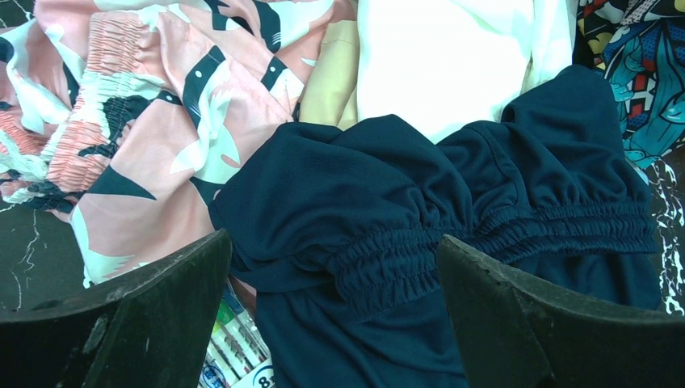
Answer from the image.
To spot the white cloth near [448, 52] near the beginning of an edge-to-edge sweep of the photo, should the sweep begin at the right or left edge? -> right
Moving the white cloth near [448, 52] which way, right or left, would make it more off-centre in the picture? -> right
